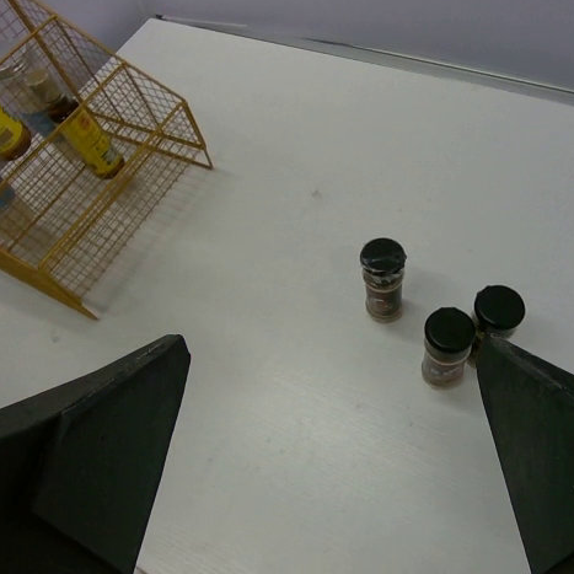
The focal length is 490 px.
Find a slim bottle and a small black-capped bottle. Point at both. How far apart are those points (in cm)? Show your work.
Slim bottle: pixel (82, 132), depth ≈ 56.4 cm
Small black-capped bottle: pixel (449, 331), depth ≈ 39.4 cm
Offset in the image plane ≈ 44.2 cm
Depth offset = 56.4 − 39.4 = 17.0 cm
Total distance = √(offset in the image plane² + depth offset²) = √(44.2² + 17.0²) = 47.4 cm
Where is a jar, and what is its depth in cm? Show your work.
Pixel: (500, 310)
Edge pixels: (476, 323), (516, 326)
Span in the image = √((516 − 476)² + (326 − 323)²) = 40 px
Physical span ≈ 3.2 cm
Depth = focal length × physical span ÷ span in the image = 490 × 3.2 ÷ 40 = 39.2 cm
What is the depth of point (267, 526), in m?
0.432
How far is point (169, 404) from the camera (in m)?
0.134
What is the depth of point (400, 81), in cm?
70.5
